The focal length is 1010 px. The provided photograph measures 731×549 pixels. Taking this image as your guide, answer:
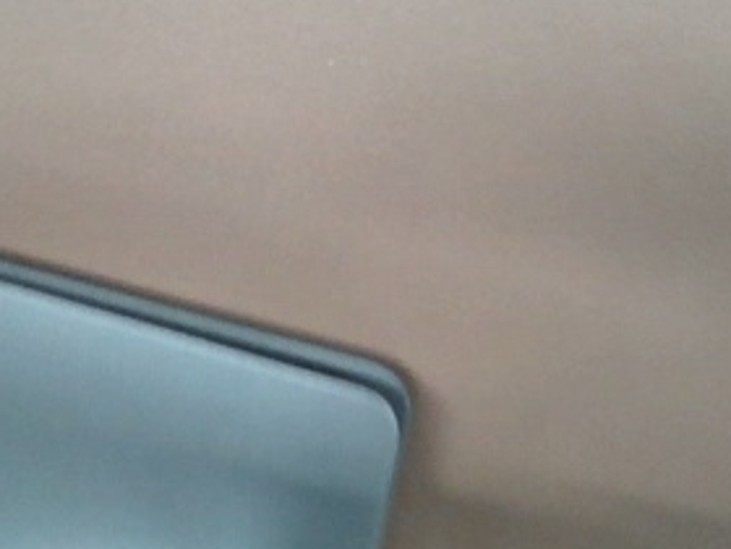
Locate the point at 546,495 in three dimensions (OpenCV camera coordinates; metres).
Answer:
(0.041, 0.051, 0.242)

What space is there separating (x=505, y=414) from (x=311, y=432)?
1.75 inches

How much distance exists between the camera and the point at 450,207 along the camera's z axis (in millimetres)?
226

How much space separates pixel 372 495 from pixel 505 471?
31 millimetres

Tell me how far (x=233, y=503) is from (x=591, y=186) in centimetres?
11.3

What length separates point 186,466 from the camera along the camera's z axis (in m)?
0.249

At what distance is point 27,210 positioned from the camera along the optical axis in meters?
0.247

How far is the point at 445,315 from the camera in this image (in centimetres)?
23.3

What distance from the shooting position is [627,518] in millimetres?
239

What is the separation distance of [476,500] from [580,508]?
0.077 feet

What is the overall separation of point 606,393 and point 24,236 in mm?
144

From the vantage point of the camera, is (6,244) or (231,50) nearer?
(231,50)

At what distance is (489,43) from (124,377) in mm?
117

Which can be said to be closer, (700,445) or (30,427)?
(700,445)

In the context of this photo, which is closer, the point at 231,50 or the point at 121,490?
the point at 231,50

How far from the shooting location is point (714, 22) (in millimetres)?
205

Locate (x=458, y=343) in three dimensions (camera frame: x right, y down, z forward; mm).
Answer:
(20, 16, 235)

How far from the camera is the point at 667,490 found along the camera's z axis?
9.28 inches

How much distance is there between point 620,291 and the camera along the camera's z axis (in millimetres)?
224

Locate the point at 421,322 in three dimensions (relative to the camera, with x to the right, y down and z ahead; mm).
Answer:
(12, 11, 235)

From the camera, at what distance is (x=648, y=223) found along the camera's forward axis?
0.219 metres
